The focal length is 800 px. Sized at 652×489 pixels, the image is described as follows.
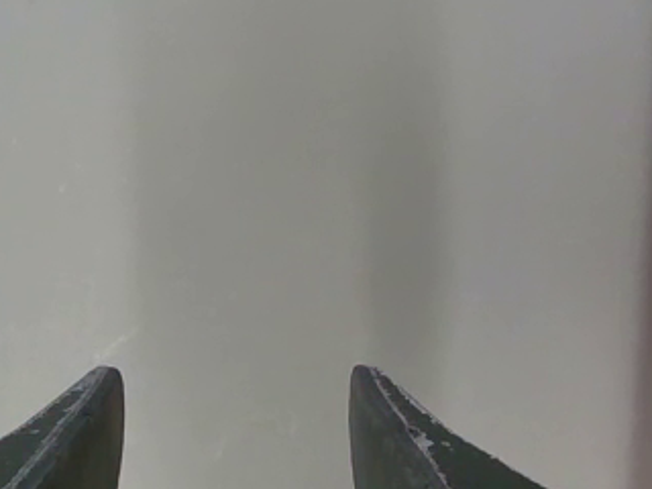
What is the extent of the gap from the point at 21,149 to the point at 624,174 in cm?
21.0

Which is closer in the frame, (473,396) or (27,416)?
(473,396)

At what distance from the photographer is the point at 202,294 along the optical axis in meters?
0.279

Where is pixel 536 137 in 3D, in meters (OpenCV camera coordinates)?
(0.064, -0.033, 0.253)

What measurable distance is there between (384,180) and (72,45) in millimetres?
127

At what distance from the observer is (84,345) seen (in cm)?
29.0

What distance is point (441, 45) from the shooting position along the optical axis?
10.20 inches

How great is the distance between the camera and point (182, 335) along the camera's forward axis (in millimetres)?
281

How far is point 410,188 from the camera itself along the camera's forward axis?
261 millimetres

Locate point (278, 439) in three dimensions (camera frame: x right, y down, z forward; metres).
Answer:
(-0.017, 0.067, 0.272)

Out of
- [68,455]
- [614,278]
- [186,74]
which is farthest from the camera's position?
[186,74]

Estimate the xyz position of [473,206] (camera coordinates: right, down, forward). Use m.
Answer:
(0.046, -0.012, 0.257)

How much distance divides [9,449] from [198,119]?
0.635 ft

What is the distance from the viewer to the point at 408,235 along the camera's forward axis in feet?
0.859

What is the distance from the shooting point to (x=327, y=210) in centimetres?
26.8

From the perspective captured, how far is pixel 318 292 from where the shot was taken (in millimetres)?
269

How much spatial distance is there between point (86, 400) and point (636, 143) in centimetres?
18.8

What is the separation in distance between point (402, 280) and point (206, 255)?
0.225 feet

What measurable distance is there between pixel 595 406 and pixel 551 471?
25 mm

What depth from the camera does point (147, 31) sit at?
283 mm

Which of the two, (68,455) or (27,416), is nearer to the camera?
(68,455)

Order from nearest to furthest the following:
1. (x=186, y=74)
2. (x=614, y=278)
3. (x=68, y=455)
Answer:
(x=68, y=455)
(x=614, y=278)
(x=186, y=74)

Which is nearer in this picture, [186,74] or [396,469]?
[396,469]
